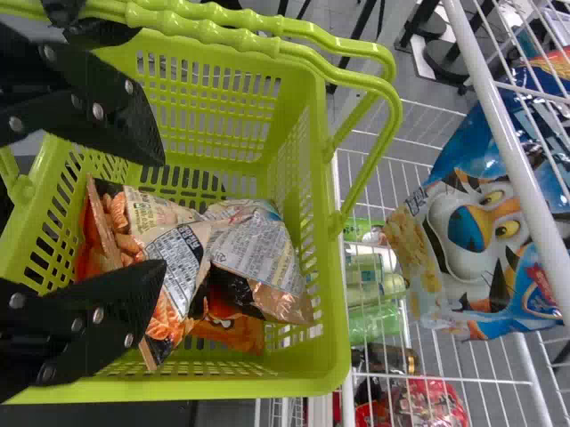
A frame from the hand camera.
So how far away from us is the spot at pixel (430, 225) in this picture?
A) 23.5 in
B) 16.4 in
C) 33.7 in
B
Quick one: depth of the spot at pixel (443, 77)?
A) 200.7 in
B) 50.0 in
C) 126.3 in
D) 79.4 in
D
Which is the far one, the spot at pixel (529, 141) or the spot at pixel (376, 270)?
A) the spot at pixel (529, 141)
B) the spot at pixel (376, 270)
B
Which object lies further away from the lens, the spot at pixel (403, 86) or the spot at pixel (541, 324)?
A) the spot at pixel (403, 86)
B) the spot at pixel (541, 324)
A
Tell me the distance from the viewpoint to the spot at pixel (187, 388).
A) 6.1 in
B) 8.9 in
B
